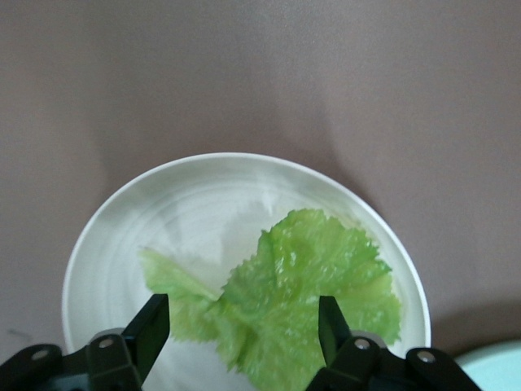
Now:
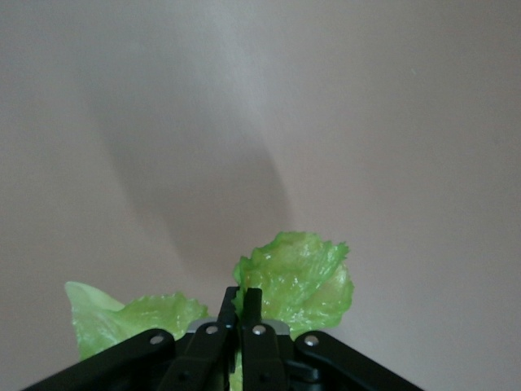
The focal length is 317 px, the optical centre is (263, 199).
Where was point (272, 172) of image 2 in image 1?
out of view
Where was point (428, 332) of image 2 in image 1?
out of view
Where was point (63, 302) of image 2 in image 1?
[44, 28]
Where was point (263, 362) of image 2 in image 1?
on the gripper
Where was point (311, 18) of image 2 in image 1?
out of view
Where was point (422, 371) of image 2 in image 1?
out of view
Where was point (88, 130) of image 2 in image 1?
out of view
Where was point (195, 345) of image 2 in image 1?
on the gripper
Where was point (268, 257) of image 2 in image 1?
moved
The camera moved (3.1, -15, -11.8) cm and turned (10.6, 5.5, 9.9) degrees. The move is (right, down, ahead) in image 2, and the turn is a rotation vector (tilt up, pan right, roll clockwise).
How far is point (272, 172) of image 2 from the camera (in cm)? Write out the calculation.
Same point in image 1: out of view, so can't triangulate
Estimated depth ~ 31.5 cm
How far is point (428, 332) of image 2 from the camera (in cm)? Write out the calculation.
Same point in image 1: out of view, so can't triangulate
Estimated depth ~ 31.6 cm
